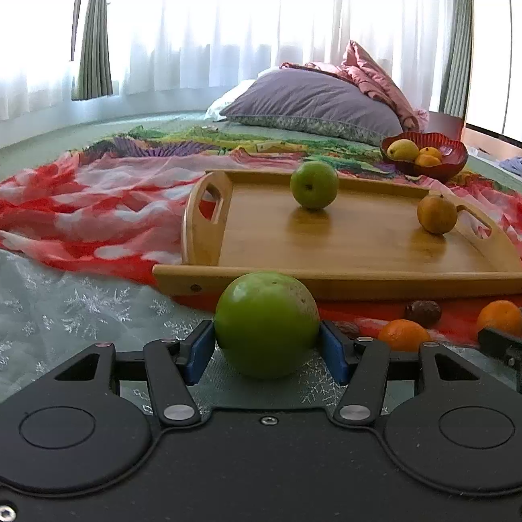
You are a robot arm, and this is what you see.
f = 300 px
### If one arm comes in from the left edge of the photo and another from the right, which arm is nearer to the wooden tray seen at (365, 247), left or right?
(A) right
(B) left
A

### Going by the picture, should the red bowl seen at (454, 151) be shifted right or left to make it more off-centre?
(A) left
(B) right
B

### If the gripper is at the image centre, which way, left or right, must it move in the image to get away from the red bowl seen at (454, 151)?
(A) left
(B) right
A

